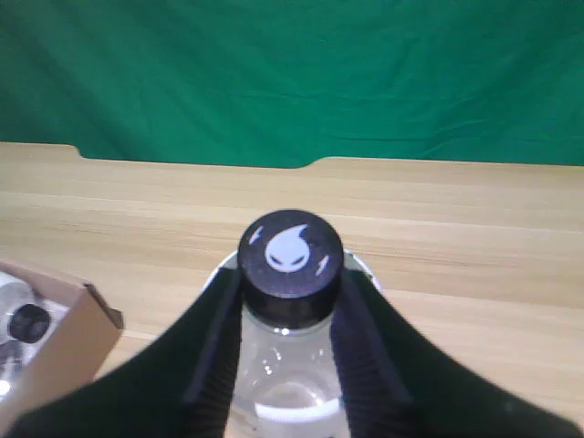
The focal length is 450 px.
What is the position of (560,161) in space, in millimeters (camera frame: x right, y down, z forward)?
(500, -76, 839)

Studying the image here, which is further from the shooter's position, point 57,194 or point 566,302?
point 57,194

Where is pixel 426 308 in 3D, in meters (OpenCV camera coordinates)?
(0.127, 0.100, 0.421)

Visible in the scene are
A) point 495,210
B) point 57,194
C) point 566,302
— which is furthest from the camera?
point 57,194

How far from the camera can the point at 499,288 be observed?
42.8cm

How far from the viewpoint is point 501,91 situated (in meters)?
0.761

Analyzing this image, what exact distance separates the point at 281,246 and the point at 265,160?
0.859 metres

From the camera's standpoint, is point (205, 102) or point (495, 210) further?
point (205, 102)

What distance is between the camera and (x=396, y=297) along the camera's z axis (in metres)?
0.433

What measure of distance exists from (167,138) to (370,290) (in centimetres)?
93.4

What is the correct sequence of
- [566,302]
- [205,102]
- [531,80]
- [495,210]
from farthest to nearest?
1. [205,102]
2. [531,80]
3. [495,210]
4. [566,302]

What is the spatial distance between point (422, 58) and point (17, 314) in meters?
0.665

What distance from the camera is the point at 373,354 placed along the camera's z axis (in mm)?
79

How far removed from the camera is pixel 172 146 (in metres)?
0.994

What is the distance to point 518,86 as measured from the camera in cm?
74.8

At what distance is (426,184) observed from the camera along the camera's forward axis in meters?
0.535

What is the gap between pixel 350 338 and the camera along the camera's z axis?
0.099m

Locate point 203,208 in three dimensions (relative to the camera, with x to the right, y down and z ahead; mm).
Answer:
(-106, 8, 546)

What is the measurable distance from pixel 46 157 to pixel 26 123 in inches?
18.11

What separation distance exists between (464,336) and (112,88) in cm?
80.3

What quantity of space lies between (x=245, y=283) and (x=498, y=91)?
2.527 ft

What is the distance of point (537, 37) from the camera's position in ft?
2.254

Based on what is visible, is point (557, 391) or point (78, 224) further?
point (78, 224)
